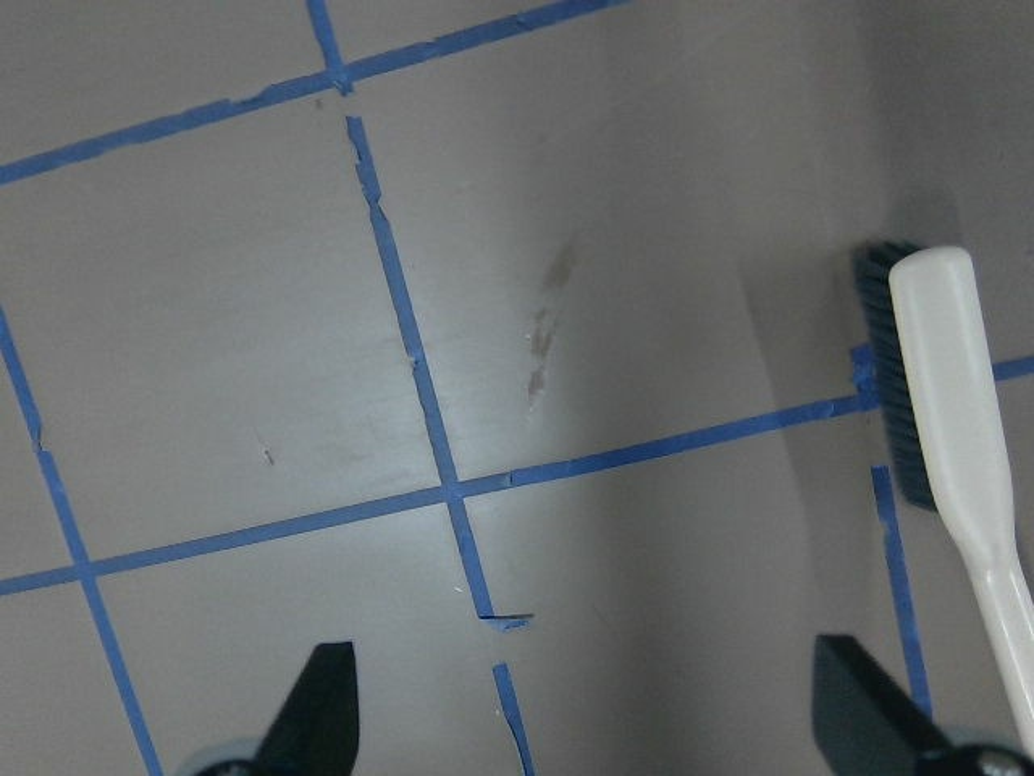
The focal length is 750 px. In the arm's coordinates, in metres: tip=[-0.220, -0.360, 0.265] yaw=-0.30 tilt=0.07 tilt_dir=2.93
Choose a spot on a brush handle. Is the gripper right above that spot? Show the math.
Brush handle: pixel (999, 586)
Going straight down, the gripper lands at: (578, 433)
Error right in the image ≈ 0.208 m
Error up in the image ≈ -0.070 m
Image right, in the arm's axes = (cos(yaw), sin(yaw)) = (cos(-0.30), sin(-0.30)) = (0.955, -0.296)
Image up, in the arm's axes = (-sin(yaw), cos(yaw)) = (0.296, 0.955)
Move = error right · image right + error up · image up = 0.208 · (0.955, -0.296) + (-0.070) · (0.296, 0.955) = (0.178, -0.128) m
Target = tip + move = (-0.220, -0.360) + (0.178, -0.128) = (-0.042, -0.488) m
Distance to move = √(0.178² + (-0.128)²) = 0.219 m
Lined up (within 0.02 m)? 0.219 ≥ 0.02, so no
